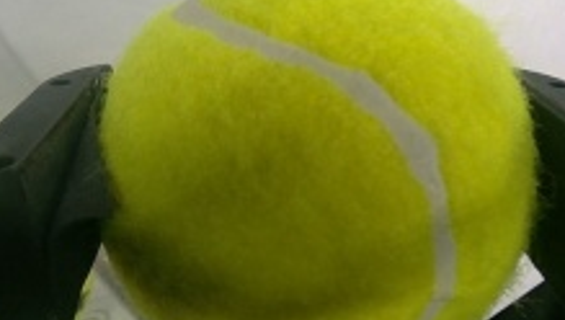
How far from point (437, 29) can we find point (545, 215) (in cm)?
3.9

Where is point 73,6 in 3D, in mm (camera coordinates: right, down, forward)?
(-66, -48, 174)

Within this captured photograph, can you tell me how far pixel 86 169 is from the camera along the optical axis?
88 millimetres

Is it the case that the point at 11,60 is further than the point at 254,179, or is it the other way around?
the point at 11,60

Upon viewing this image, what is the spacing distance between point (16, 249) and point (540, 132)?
8.3 centimetres

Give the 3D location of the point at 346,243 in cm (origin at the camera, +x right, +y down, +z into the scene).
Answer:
(0.9, 1.1, 7.6)

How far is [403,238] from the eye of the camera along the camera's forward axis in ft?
0.248

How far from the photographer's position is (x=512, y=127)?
81 mm

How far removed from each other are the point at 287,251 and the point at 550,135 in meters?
0.048

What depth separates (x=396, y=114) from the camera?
2.91 inches

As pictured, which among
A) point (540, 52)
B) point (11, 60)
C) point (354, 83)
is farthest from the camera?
point (540, 52)

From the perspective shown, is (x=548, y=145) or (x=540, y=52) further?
(x=540, y=52)

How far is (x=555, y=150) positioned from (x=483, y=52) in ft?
0.073

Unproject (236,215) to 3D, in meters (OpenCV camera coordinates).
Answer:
(-0.006, 0.008, 0.078)

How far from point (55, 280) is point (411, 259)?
50 millimetres

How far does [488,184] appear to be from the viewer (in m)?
0.078

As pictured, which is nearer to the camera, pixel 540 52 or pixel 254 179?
pixel 254 179

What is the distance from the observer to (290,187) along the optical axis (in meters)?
0.076

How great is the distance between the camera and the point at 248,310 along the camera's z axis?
0.265 feet

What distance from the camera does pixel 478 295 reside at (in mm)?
81

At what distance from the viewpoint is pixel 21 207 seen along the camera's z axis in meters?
0.073

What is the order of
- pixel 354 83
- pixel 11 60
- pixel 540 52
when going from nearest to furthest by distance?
pixel 354 83 → pixel 11 60 → pixel 540 52
